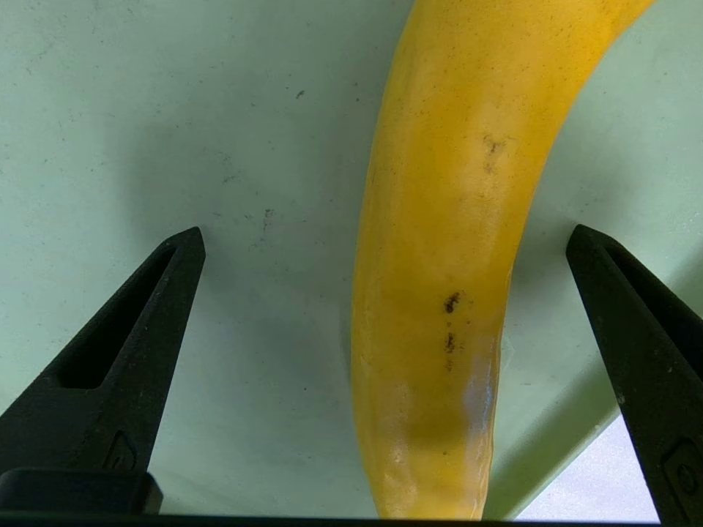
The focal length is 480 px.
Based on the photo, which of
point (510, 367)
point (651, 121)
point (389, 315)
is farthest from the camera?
point (510, 367)

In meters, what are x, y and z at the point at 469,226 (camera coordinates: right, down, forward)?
(0.021, -0.007, 0.085)

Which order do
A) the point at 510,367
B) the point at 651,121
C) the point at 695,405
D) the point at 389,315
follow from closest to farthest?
the point at 695,405, the point at 389,315, the point at 651,121, the point at 510,367

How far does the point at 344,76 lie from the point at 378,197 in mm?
39

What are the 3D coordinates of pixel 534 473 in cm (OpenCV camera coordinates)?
(5.6, 6.4, 14.5)

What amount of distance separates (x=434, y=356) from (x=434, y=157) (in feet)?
0.126

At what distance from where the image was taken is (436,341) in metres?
0.093

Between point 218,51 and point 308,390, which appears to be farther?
point 308,390

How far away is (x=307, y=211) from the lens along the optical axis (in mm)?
123

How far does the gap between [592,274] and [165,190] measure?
0.104 metres

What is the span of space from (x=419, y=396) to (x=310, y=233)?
5.1cm

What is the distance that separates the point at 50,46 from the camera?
11.1 cm

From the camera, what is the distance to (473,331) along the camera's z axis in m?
0.093

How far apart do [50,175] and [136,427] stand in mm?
78

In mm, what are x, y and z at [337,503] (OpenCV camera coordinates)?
(-5, 81, 159)

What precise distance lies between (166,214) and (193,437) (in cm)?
7.3

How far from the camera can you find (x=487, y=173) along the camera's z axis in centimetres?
8.2

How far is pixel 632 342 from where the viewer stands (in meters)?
0.089

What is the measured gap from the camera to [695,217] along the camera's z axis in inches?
4.79

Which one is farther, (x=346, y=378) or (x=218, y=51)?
(x=346, y=378)

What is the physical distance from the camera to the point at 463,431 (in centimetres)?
10.3

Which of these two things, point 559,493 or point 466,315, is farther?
point 559,493

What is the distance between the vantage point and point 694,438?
0.237 feet
